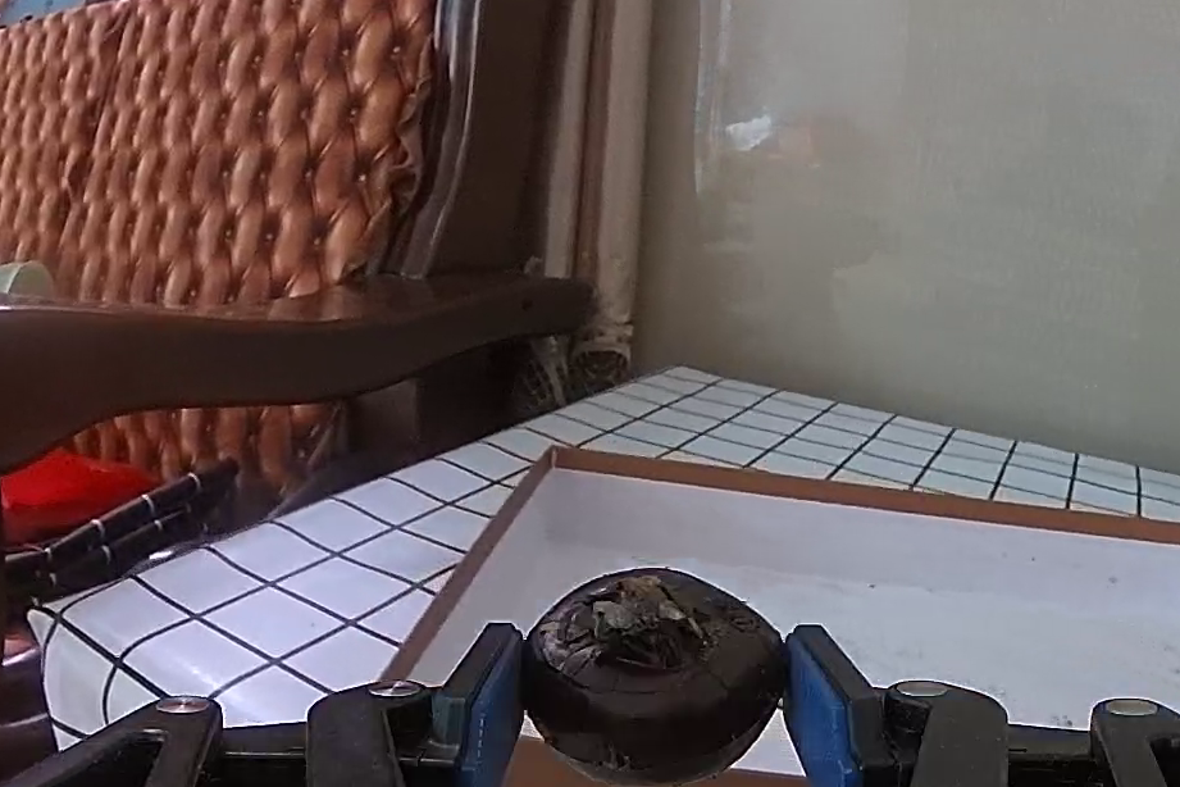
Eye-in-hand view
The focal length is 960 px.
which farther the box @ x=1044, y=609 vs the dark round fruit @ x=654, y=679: the box
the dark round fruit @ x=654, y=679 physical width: 4 centimeters
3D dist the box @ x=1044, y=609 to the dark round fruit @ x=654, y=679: 32 centimeters
